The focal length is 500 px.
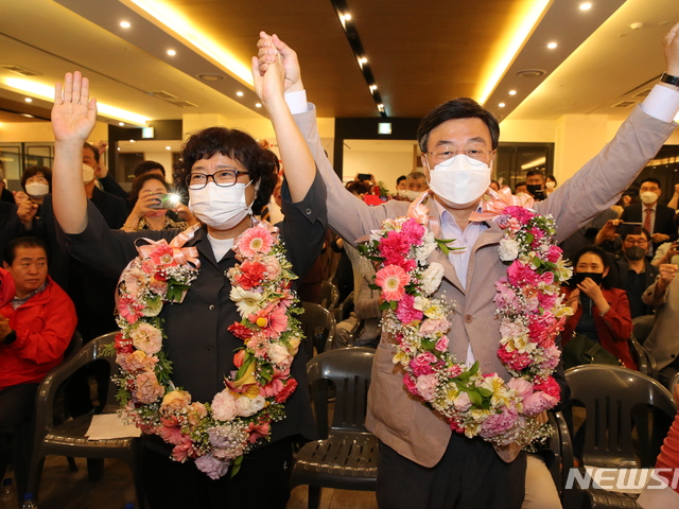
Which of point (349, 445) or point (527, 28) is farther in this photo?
point (527, 28)

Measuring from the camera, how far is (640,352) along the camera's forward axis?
3463 millimetres

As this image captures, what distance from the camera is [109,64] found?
8565 mm

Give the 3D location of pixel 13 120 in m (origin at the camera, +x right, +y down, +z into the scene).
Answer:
(-9.16, -3.77, 14.09)

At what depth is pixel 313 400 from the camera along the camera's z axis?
277 cm

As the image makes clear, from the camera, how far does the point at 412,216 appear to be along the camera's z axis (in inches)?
65.0

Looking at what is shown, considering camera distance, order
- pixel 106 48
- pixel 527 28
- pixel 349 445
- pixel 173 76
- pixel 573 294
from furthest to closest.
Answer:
pixel 173 76, pixel 106 48, pixel 527 28, pixel 573 294, pixel 349 445

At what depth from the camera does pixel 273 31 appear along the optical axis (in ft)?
22.2

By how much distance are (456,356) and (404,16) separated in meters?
5.51

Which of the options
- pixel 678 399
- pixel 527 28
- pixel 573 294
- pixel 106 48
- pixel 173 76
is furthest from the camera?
pixel 173 76

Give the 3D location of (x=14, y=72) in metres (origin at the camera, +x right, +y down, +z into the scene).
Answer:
(-6.00, -3.36, 9.26)

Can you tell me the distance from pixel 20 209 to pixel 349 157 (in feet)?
46.6

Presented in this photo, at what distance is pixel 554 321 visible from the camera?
5.24 ft

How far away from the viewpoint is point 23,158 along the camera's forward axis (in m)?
14.7

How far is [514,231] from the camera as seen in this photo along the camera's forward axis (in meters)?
1.59

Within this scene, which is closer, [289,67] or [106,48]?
[289,67]

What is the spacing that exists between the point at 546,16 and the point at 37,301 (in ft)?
18.1

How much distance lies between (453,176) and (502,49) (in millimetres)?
6712

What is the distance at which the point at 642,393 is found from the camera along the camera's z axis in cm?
251

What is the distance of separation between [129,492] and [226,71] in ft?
22.2

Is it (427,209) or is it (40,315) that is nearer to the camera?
(427,209)

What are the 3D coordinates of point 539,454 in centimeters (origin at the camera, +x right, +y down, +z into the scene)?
(90, 90, 225)

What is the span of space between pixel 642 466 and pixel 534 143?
12.0 metres
